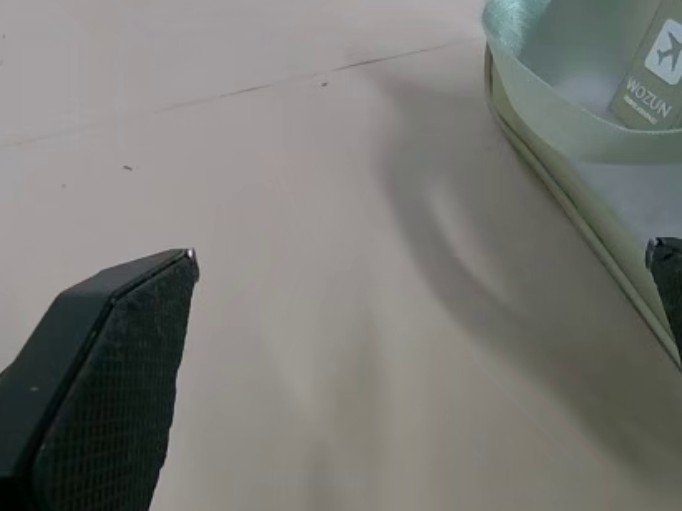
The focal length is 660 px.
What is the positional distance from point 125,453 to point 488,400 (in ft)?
0.487

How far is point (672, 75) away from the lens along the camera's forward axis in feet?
0.691

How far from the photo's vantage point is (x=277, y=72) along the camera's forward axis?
14.14 inches

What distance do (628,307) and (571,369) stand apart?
40mm

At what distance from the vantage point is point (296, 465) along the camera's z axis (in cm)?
17.9

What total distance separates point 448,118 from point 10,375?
0.958 ft

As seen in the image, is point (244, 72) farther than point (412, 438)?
Yes

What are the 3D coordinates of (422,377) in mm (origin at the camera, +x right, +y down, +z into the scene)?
(26, 39, 206)

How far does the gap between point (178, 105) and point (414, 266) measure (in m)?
0.153

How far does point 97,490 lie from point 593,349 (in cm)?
19.2

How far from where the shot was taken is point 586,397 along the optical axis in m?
0.207

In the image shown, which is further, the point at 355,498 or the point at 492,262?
the point at 492,262

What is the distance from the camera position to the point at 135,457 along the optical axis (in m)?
0.077

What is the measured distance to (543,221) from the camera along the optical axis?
0.894ft

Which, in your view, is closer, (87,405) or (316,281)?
(87,405)

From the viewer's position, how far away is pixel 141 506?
7.9cm

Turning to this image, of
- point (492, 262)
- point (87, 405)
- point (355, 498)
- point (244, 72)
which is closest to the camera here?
point (87, 405)

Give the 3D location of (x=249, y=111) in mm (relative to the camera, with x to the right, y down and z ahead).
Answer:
(-45, -72, 323)

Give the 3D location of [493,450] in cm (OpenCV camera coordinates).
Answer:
(4.5, 5.7, 19.1)

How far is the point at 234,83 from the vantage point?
0.346 m

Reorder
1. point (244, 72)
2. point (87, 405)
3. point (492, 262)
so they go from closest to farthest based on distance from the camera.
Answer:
point (87, 405) < point (492, 262) < point (244, 72)

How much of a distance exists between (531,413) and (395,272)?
7.1cm

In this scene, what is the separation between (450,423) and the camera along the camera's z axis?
0.641 ft
